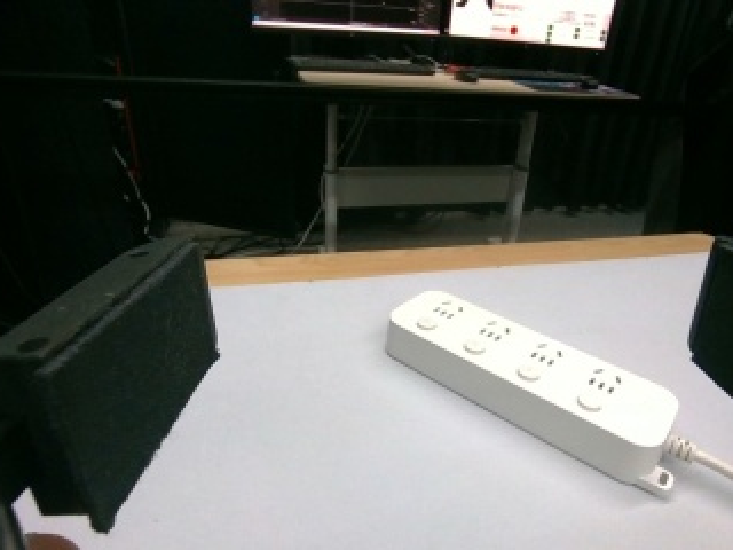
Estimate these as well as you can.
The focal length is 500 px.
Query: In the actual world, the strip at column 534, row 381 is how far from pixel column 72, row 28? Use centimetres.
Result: Estimated: 147.0 cm.
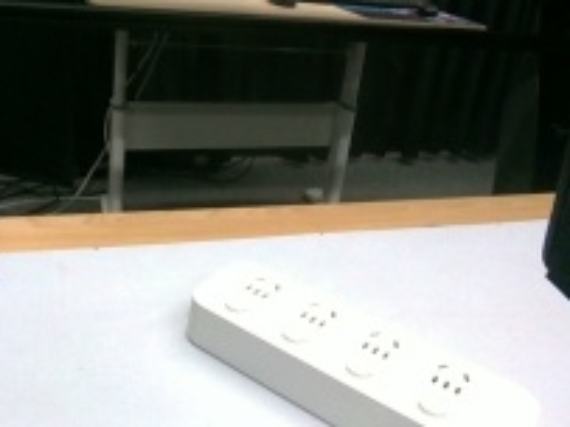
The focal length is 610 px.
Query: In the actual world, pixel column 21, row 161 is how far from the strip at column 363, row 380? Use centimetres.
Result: Estimated: 196.2 cm.
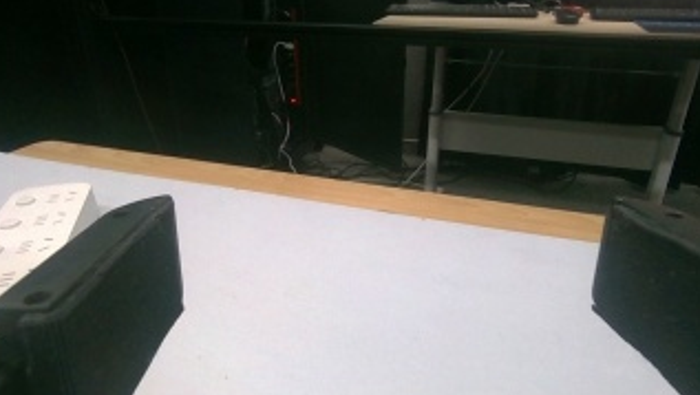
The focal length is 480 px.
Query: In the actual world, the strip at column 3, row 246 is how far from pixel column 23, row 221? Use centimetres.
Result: Estimated: 3.7 cm.
